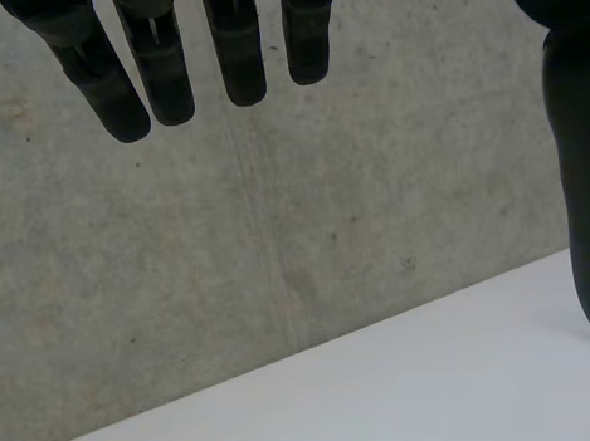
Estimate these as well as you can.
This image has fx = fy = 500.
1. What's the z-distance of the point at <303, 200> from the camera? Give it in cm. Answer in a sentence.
The distance between the lens and the point at <303, 200> is 71.2 centimeters.
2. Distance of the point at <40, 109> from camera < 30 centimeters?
no
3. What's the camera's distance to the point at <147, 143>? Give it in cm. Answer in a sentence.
The depth of the point at <147, 143> is 63.9 centimeters.
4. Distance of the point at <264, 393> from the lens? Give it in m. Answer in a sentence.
The point at <264, 393> sits 0.624 meters from the camera.
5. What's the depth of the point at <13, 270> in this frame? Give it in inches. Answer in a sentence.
The point at <13, 270> is at a depth of 23.7 inches.
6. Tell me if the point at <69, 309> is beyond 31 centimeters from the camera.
yes
